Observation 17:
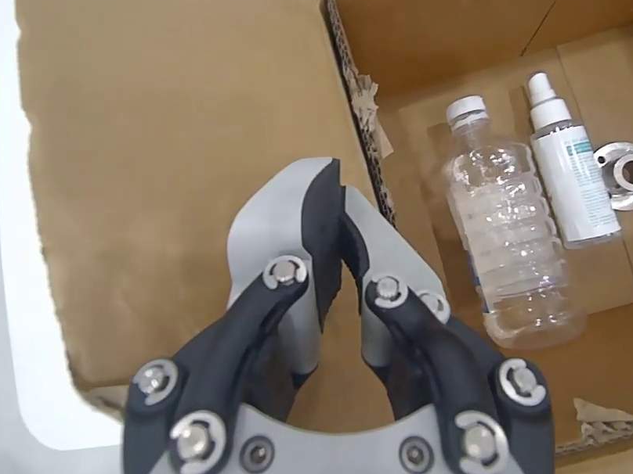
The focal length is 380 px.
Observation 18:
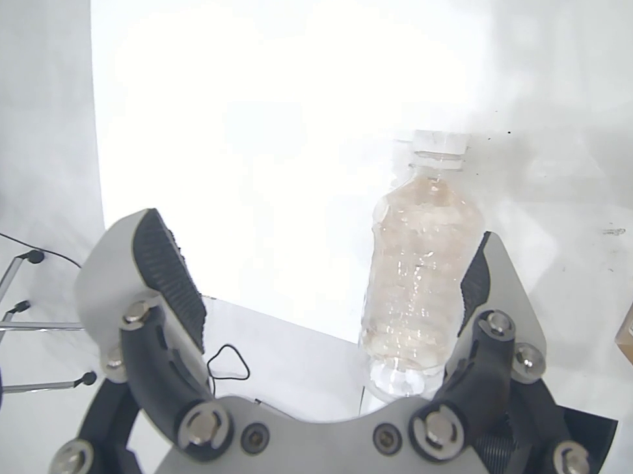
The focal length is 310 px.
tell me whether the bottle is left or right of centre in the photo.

right

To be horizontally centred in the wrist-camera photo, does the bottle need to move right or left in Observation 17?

left

